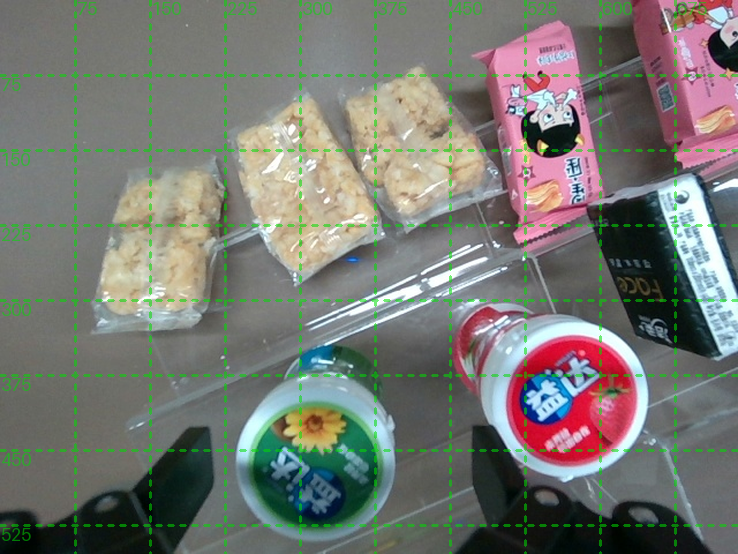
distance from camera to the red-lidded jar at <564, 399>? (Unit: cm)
15.1 centimetres
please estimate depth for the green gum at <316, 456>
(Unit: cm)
15.0 centimetres
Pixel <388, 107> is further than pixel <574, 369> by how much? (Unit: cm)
13.5 centimetres
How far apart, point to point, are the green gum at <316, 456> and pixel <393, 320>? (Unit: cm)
17.5 centimetres
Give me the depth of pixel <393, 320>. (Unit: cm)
31.9 centimetres
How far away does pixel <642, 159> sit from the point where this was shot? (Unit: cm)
31.7 centimetres
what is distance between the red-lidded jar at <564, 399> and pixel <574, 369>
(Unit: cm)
1.1 centimetres
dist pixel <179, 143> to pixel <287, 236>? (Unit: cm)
11.8 centimetres
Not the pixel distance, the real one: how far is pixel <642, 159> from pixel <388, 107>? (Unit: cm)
18.9 centimetres
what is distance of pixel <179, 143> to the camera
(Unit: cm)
31.6 centimetres
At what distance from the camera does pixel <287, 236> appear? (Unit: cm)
27.7 centimetres
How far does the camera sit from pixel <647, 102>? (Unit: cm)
31.6 centimetres
